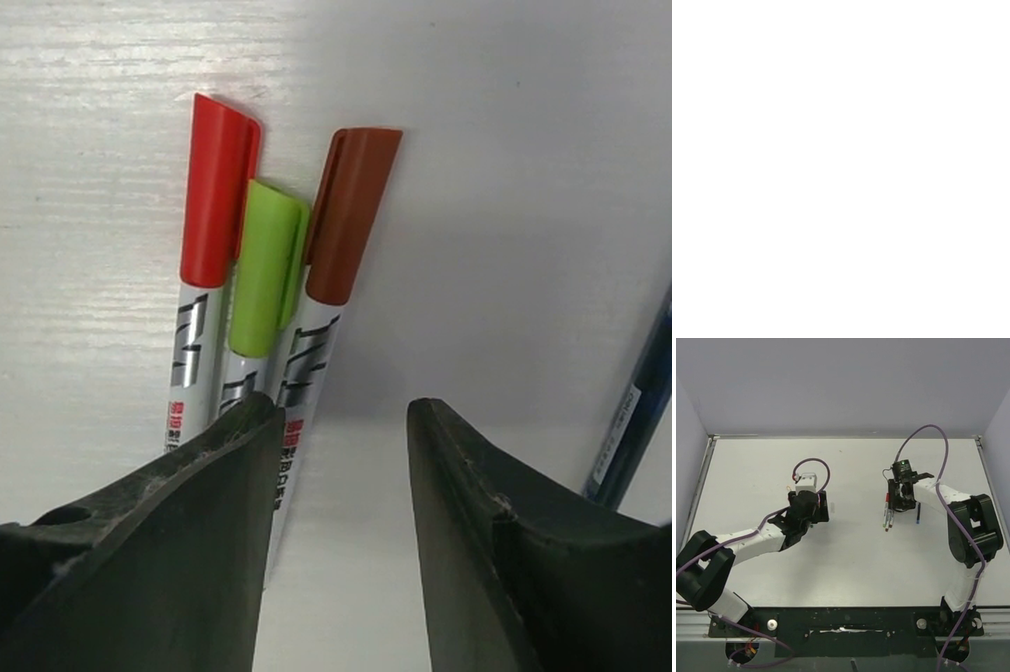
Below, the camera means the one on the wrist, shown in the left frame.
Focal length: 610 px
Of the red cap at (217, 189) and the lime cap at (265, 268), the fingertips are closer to the lime cap.
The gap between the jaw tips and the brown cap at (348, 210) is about 4.8 centimeters.
